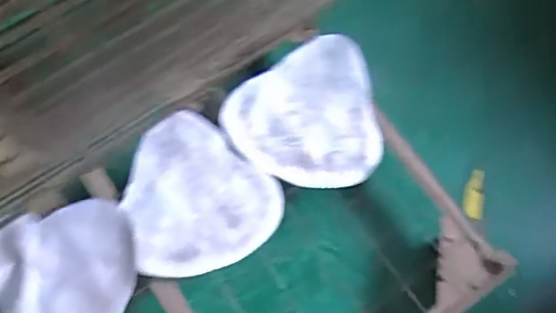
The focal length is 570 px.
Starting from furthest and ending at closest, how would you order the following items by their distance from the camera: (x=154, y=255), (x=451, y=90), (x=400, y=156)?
1. (x=451, y=90)
2. (x=400, y=156)
3. (x=154, y=255)

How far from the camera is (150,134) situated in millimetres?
1235

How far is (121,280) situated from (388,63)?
2.850 feet

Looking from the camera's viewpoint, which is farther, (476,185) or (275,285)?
(476,185)

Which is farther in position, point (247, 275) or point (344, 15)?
point (344, 15)

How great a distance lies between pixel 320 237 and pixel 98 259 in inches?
18.35

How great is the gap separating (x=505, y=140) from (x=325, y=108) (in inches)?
19.43

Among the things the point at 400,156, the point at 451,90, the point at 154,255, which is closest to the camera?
the point at 154,255

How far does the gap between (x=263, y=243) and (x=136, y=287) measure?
0.883ft

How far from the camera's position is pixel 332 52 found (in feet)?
4.27

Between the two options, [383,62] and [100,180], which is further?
[383,62]

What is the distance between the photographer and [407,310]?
1132mm

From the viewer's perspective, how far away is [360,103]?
1.27 metres

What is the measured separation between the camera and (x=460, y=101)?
1.48 meters

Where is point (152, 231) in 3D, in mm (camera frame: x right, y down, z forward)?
(-255, 152, 1164)

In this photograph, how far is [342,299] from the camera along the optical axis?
1.23m

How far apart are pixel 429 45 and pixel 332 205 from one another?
52.9 centimetres

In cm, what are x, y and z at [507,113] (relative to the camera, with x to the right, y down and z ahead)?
(57.0, -10.8, 142.3)

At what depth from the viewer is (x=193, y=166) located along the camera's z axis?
1.22 meters

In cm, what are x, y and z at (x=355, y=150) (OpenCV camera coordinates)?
(16.8, -1.3, 124.3)

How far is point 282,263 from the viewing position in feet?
3.98

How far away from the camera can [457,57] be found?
1468 mm

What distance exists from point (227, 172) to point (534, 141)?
29.77 inches
